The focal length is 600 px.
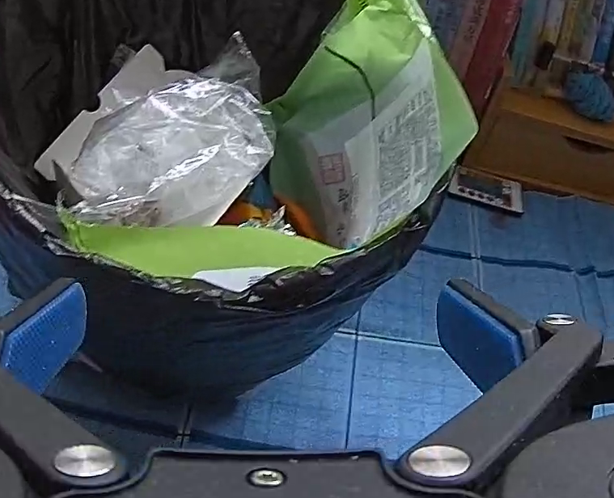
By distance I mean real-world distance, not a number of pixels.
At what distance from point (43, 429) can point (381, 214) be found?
0.254m

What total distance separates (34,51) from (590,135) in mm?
543

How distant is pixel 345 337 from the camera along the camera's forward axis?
47.3 cm

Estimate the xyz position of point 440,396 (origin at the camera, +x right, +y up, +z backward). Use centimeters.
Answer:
(10.4, -11.7, -45.5)

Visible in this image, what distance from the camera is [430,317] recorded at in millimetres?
505

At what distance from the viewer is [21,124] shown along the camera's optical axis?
0.365 m

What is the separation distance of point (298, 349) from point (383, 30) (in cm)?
16.5

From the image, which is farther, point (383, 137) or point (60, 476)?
point (383, 137)

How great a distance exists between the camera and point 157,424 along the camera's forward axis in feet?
1.296

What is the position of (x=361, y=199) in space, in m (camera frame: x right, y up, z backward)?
(0.030, 0.028, -0.336)

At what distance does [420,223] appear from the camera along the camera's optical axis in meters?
0.231

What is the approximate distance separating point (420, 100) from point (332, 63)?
80 millimetres

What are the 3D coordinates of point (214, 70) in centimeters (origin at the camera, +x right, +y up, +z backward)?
(-6.1, 11.7, -38.4)

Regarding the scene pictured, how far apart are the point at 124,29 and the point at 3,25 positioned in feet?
0.344

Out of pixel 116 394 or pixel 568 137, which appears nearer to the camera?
pixel 116 394

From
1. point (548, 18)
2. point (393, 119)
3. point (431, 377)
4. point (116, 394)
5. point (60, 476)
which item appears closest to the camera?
point (60, 476)

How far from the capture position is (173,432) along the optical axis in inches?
15.51

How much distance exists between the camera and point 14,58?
333mm

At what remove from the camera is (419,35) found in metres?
0.276

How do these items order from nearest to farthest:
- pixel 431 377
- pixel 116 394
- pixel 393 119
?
1. pixel 393 119
2. pixel 116 394
3. pixel 431 377

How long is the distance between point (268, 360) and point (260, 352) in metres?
0.022

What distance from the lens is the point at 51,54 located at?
0.365m

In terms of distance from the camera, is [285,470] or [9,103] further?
[9,103]
